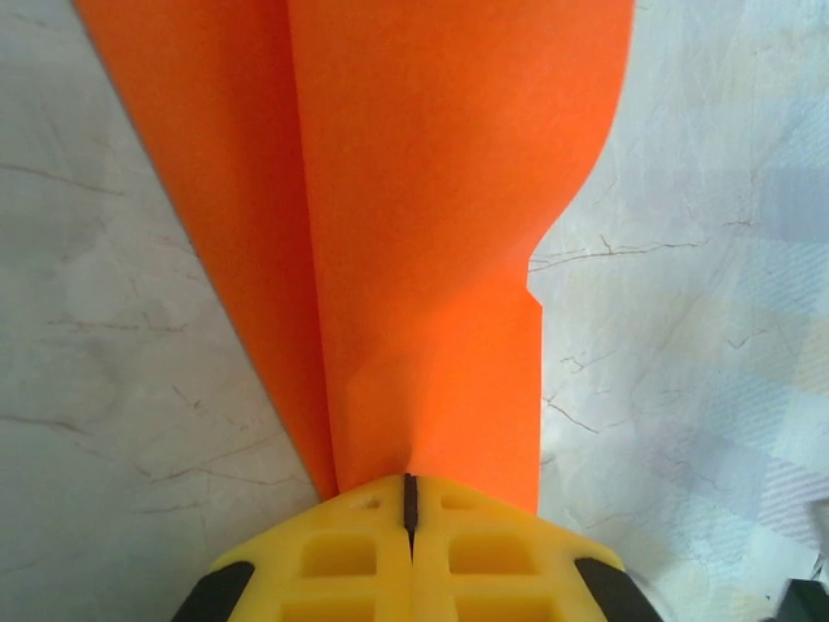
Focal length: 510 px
- Distance and direction, both horizontal and vertical, from the gripper's aim to the orange sheet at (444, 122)? Use a full sentence.
- The planar move that aligns the end effector with the orange sheet is 0.2 inches to the right and 2.5 inches up.
- What's the depth of the orange sheet in this frame? Tell me briefly.
- The camera depth at the orange sheet is 3.2 inches.
